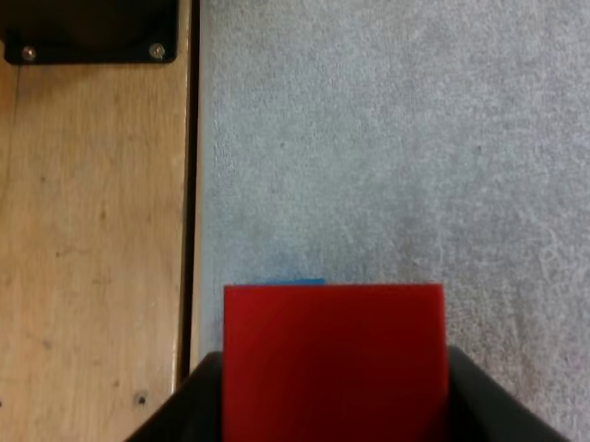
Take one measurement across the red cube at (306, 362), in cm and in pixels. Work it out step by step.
Actual size: about 3.7 cm
Edge pixels: (223, 362), (447, 362)
Apparent size = 447 - 223 = 224 px
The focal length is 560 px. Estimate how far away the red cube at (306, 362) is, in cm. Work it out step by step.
Distance from the camera = focal length * actual size / apparent size = 560 * 3.7 / 224 = 9.2 cm
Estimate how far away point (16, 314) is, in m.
0.28
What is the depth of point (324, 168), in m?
0.29
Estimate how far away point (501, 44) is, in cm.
30.5
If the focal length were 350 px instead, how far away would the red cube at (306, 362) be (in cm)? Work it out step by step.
Distance from the camera = focal length * actual size / apparent size = 350 * 3.7 / 224 = 5.8 cm
